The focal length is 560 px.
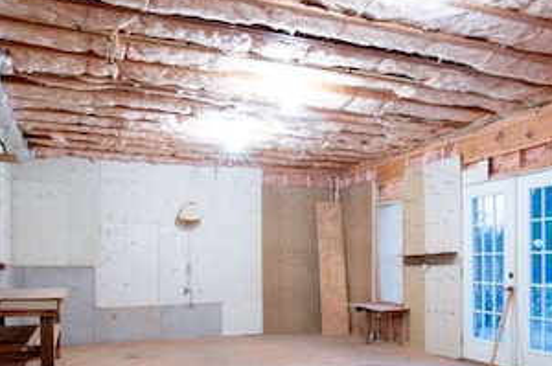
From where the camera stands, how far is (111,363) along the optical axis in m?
6.57

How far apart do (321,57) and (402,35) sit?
29.1 inches

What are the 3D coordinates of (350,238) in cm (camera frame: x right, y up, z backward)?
(124, -91, -906)

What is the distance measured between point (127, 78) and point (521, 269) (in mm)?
4102

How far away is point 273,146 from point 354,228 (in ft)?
7.22

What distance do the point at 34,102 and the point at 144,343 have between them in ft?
12.6

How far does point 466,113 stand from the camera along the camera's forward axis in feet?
19.2

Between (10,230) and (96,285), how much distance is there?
4.30ft

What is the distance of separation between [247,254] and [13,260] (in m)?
3.24

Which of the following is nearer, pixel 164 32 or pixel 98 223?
pixel 164 32

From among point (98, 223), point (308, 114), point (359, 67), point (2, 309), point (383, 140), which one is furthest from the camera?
point (98, 223)

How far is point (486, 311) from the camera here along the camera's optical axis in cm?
587

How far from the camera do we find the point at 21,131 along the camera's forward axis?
713 cm

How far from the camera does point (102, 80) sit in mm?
5236

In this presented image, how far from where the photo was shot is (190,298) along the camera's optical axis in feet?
28.7

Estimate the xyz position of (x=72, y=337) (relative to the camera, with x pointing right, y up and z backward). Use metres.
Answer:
(-2.84, -2.23, -8.21)

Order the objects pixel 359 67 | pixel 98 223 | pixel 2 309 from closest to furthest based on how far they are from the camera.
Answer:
pixel 2 309 < pixel 359 67 < pixel 98 223

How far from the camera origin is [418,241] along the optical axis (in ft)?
23.5

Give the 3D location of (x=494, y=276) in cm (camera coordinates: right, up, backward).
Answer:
(237, -101, -578)

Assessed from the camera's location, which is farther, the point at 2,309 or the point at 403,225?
the point at 403,225

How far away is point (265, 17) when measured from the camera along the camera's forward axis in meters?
3.86

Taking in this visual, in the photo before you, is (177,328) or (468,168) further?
(177,328)

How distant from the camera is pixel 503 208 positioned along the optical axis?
5.75 metres
